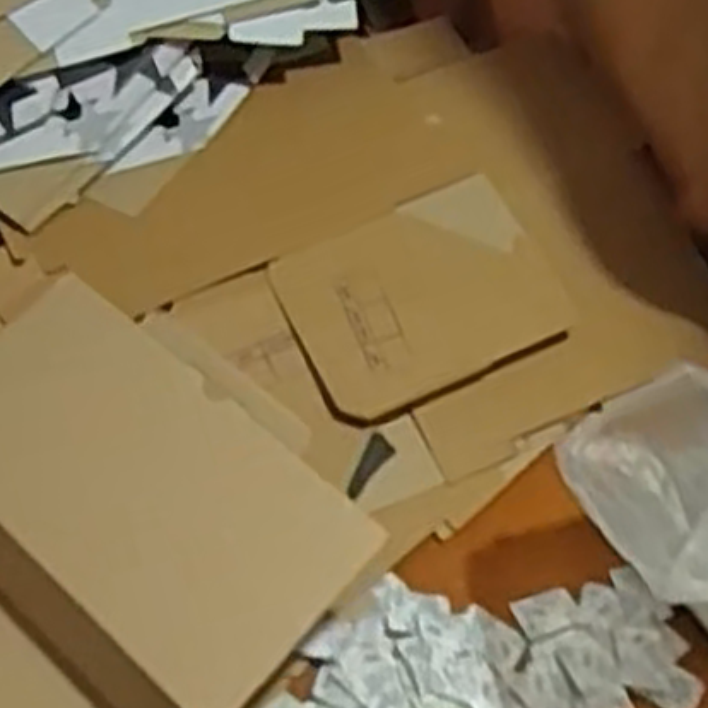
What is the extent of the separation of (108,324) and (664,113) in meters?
0.442

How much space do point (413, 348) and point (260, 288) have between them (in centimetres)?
11.3

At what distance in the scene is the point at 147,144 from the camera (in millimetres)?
933

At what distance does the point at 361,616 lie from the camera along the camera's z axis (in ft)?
2.641

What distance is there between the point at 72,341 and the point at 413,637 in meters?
0.281

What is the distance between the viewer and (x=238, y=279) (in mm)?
874

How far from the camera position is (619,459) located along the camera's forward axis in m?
0.715

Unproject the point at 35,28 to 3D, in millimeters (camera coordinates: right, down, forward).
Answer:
(-231, -237, 874)

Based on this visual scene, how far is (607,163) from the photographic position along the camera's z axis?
972mm

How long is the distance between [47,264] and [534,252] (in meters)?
0.356

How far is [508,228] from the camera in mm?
928

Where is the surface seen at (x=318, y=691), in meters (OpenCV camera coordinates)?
(-0.023, 0.203, 0.781)

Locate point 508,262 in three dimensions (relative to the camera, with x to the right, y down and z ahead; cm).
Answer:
(11.0, -6.7, 91.6)

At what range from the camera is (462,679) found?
0.792 meters

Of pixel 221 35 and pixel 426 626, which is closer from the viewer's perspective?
pixel 426 626

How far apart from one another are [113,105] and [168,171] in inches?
2.58

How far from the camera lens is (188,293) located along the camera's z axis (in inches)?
34.18

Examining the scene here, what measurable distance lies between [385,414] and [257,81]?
0.295 metres

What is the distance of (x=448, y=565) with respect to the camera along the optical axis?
85.4 cm

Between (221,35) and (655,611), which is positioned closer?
(655,611)
